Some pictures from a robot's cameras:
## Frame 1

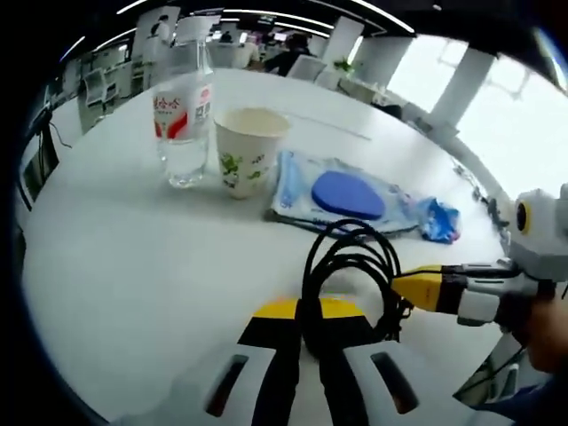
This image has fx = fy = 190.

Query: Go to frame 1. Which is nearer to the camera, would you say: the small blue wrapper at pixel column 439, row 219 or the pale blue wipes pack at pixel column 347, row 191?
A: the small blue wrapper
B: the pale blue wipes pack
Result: B
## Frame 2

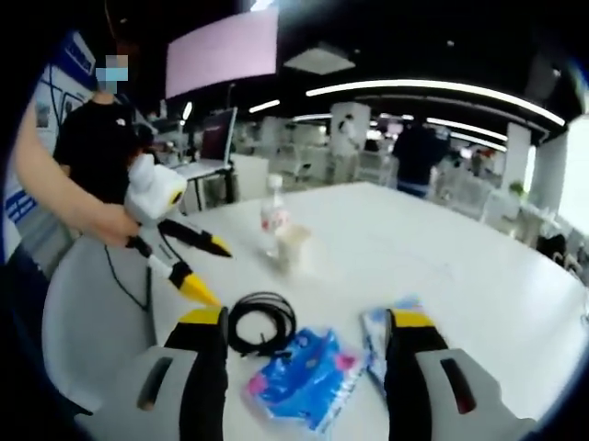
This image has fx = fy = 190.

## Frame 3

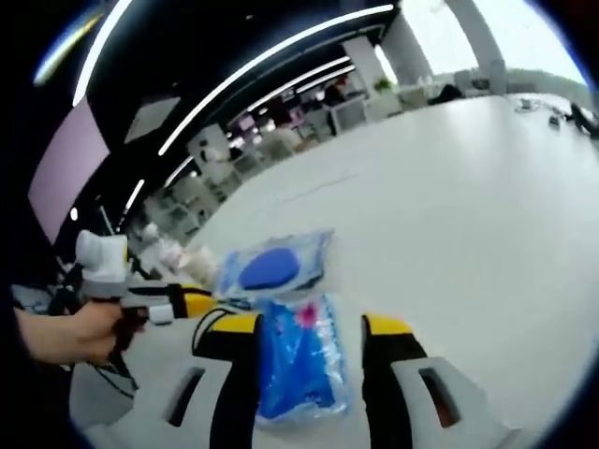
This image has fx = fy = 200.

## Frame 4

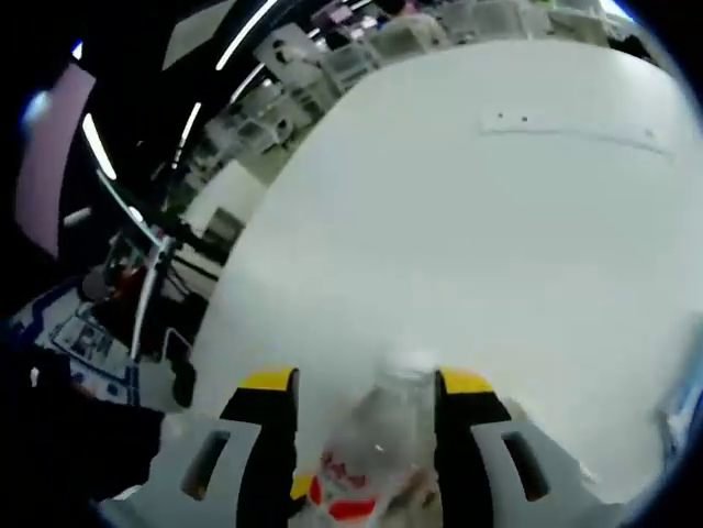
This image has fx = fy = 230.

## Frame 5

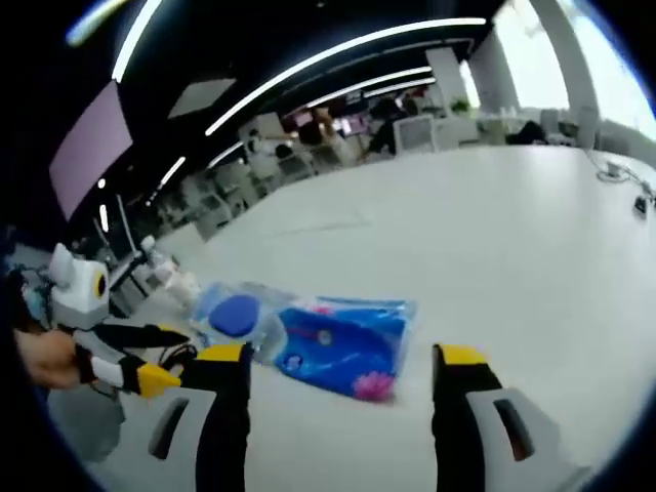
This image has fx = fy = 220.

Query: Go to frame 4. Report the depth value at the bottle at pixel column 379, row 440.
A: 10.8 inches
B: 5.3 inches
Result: B
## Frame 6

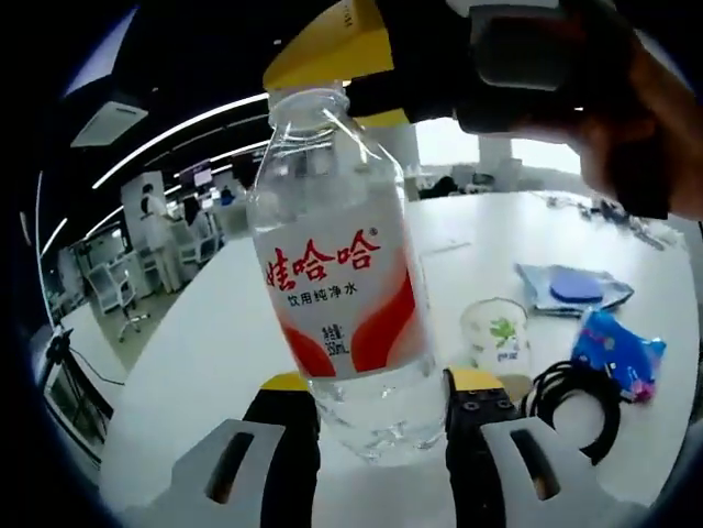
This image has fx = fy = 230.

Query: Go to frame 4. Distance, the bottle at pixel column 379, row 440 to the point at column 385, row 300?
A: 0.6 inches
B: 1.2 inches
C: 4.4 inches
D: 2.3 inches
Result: C
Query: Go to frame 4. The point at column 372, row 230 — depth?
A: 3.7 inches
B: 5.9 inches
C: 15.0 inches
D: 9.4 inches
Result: D
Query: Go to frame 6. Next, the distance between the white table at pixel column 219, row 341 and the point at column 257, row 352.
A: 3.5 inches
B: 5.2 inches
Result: A
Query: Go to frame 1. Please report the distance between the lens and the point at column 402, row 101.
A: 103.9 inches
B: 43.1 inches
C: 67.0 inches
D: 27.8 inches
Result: A
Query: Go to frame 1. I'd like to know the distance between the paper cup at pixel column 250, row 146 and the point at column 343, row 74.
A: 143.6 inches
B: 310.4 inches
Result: A
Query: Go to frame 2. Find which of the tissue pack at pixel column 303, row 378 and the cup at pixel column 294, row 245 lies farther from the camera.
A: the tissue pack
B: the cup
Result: B
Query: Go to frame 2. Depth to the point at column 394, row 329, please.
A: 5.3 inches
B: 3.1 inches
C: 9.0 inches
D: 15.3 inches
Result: B
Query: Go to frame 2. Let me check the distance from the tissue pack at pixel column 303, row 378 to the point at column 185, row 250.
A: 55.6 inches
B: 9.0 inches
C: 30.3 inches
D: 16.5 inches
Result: D
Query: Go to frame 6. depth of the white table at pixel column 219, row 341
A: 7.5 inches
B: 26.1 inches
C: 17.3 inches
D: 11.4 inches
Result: D
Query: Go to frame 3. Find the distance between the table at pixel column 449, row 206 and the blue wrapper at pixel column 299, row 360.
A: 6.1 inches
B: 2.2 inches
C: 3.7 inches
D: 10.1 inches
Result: D
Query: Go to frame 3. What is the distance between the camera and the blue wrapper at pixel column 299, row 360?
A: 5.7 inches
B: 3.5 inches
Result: A
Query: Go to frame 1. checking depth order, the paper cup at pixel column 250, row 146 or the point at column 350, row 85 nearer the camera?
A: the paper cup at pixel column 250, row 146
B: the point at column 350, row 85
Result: A
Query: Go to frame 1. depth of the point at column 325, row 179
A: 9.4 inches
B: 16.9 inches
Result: A
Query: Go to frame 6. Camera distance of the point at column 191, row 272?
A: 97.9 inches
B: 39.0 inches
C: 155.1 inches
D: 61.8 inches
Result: A
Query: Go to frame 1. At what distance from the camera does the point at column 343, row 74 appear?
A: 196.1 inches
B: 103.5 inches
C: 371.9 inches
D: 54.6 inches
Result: B
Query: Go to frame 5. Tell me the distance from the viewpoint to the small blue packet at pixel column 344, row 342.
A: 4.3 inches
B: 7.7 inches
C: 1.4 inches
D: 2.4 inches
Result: B
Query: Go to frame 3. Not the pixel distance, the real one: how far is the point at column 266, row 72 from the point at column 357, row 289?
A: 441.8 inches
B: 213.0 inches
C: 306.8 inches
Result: B
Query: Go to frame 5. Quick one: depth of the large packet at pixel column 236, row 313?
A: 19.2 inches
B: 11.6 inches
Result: B
